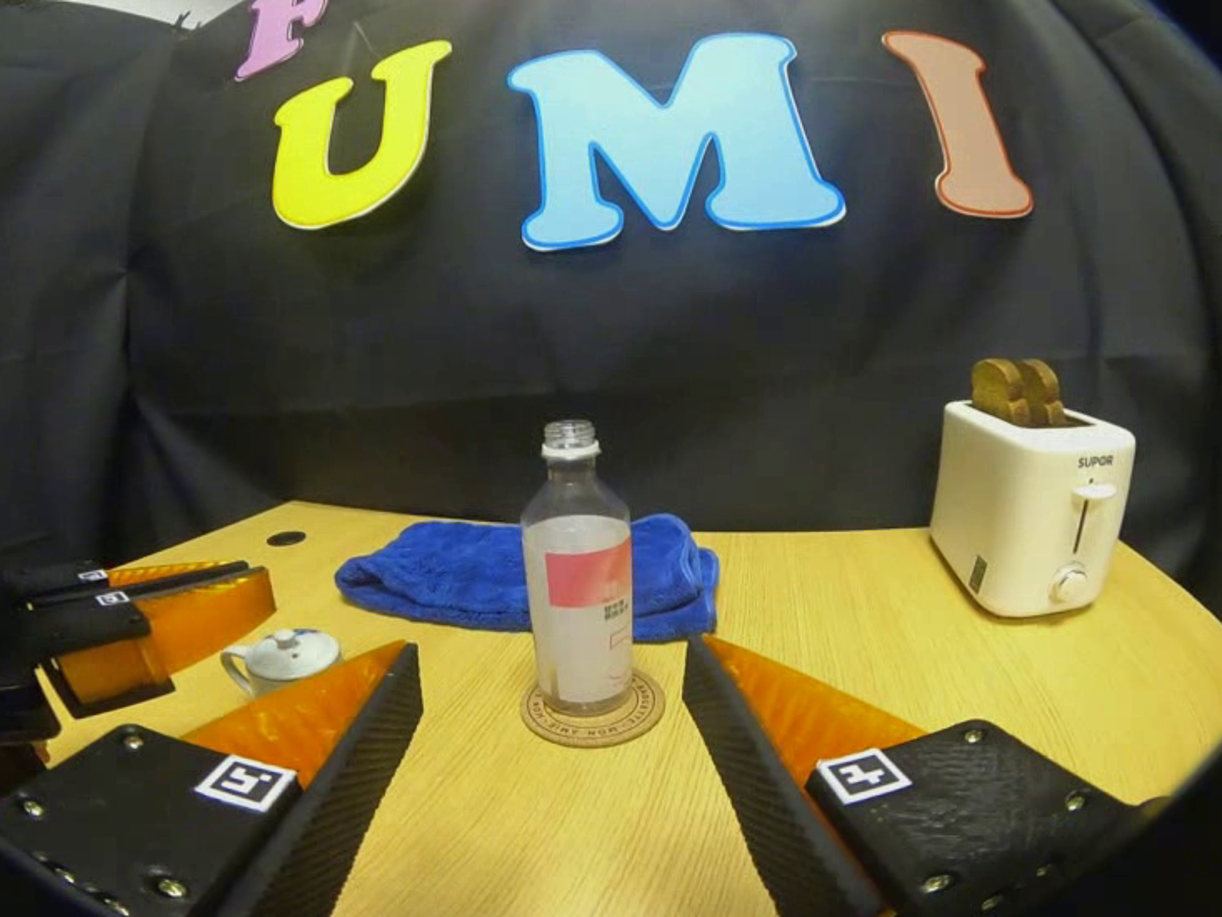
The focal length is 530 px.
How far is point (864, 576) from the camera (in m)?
0.433
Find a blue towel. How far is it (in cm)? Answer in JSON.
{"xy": [444, 574], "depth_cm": 47.7}
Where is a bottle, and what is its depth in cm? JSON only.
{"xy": [577, 524], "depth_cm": 27.1}
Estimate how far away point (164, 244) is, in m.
0.811
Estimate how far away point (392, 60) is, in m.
0.639
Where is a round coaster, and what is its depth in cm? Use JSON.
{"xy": [621, 724], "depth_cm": 28.0}
